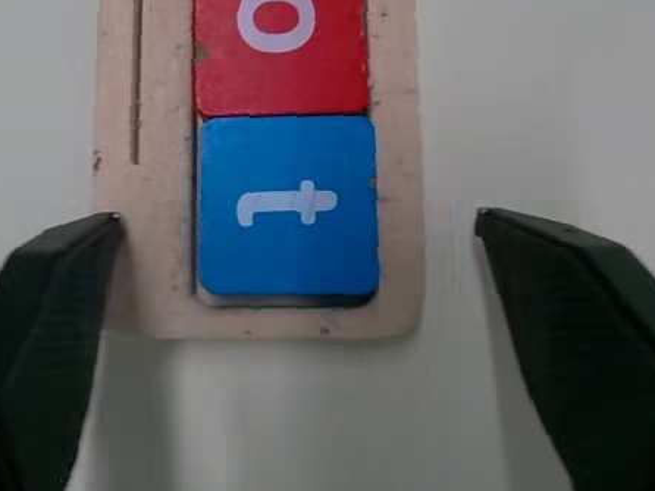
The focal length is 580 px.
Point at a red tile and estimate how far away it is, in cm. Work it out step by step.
Pixel: (290, 58)
Edge pixels: (195, 36), (361, 31)
Apparent size = √((361 - 195)² + (36 - 31)²) = 166 px
Actual size ≈ 3.0 cm
Distance = focal length · actual size / apparent size = 580 · 3.0 / 166 = 10.5 cm
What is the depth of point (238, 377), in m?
0.109
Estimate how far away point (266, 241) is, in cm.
9.6
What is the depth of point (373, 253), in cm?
9.6
